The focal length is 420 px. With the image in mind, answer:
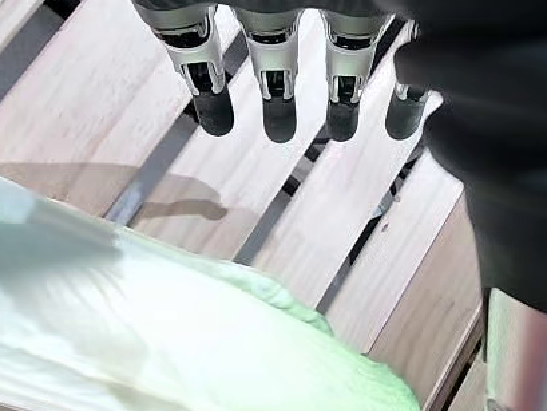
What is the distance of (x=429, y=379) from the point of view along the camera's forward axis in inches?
10.50

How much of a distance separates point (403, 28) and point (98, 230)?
223 mm

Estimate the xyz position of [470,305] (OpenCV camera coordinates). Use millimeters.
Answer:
(135, 69, 275)

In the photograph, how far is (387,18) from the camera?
4.91 inches

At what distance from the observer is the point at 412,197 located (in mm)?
301

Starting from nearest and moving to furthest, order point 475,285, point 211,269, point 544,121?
point 544,121, point 211,269, point 475,285

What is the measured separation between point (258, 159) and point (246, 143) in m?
0.012

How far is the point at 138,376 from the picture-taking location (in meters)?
0.148

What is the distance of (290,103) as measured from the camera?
0.164 meters

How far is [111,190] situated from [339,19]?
151 mm

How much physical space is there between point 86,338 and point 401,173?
0.224 metres

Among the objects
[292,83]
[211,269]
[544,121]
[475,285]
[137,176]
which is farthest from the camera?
[475,285]

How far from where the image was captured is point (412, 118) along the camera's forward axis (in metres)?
0.157

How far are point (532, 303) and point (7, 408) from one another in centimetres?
15.6

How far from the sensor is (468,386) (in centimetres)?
24.7

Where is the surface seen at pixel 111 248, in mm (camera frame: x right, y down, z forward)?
(-57, 15, 155)

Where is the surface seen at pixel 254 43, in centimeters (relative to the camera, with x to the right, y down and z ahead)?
(-0.6, -5.2, 14.1)

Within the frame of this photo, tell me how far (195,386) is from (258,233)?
11.6 centimetres

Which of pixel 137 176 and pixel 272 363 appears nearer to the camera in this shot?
pixel 272 363

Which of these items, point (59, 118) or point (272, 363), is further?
point (59, 118)

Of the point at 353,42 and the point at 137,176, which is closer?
the point at 353,42

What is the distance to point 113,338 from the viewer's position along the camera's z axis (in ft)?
0.478

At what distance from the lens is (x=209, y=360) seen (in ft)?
0.533
